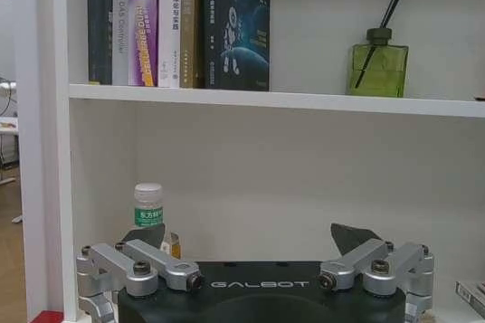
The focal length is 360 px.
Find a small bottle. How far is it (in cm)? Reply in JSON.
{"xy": [378, 62], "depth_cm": 58.4}
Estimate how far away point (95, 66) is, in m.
0.496
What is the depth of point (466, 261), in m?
0.654
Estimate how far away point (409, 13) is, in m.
0.602
